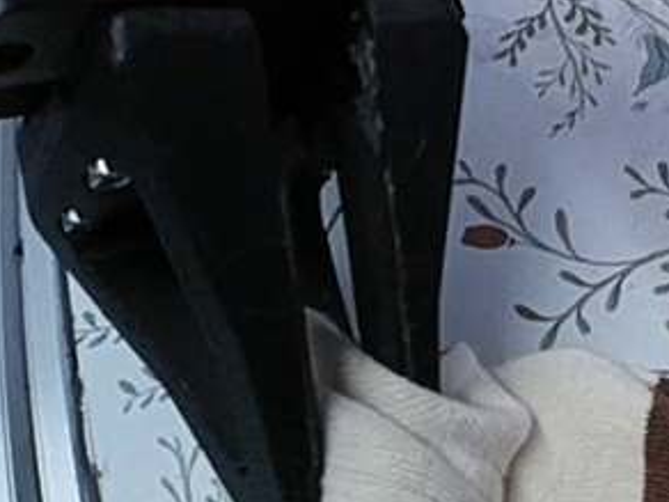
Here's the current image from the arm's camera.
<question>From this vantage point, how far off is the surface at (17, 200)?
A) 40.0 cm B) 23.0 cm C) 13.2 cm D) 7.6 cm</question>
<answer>B) 23.0 cm</answer>
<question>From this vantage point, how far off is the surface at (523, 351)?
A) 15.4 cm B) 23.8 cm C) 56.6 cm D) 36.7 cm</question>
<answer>A) 15.4 cm</answer>
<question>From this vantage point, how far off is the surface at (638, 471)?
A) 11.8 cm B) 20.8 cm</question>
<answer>A) 11.8 cm</answer>
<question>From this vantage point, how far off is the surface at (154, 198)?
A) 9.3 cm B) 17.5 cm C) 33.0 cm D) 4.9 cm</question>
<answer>A) 9.3 cm</answer>
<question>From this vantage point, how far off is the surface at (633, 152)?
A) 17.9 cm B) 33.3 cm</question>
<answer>A) 17.9 cm</answer>
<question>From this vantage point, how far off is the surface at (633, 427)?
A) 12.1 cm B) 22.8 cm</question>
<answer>A) 12.1 cm</answer>
